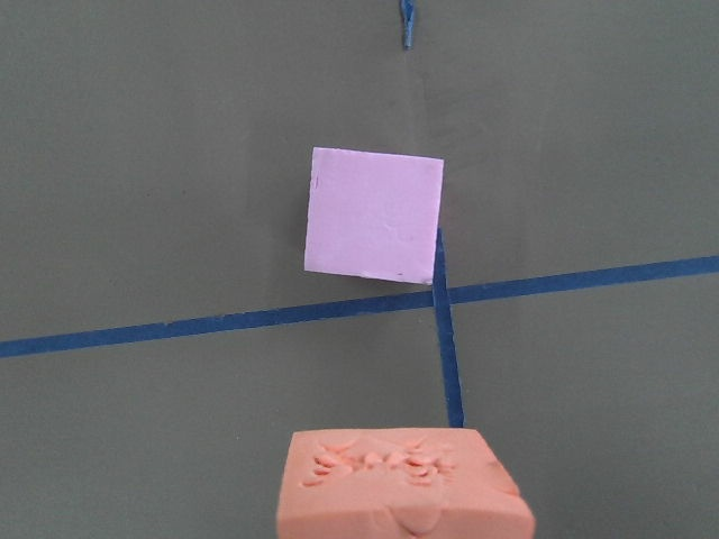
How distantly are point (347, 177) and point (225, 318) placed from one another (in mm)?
122

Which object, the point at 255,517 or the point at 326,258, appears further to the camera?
the point at 255,517

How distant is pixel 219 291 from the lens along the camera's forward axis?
31.1 centimetres

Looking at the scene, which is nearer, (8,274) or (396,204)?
(396,204)

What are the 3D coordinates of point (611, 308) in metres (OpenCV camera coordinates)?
(0.148, 0.021, 0.307)

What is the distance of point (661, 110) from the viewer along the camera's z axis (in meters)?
0.298

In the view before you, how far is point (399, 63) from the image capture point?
29.9 cm

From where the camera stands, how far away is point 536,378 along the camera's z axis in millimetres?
311

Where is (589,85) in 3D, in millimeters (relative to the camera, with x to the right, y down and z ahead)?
(131, -106, 297)

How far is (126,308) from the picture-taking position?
31.3cm

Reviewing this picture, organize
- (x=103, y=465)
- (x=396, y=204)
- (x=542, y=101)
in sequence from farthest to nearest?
(x=103, y=465) → (x=542, y=101) → (x=396, y=204)

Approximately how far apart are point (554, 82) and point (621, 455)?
0.224 meters

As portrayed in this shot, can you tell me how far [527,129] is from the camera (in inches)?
11.82

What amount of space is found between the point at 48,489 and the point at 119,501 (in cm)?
4.5

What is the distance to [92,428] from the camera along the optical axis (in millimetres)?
319

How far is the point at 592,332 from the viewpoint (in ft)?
1.012

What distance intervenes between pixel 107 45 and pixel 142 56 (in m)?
0.021

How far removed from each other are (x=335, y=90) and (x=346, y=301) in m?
0.123

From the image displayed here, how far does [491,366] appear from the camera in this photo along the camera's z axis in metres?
0.311

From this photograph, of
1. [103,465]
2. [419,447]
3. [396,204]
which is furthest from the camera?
[103,465]

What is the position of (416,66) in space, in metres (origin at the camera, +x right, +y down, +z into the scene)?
(0.032, -0.118, 0.299)

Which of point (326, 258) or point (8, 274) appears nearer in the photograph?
point (326, 258)

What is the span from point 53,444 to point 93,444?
2.5 cm
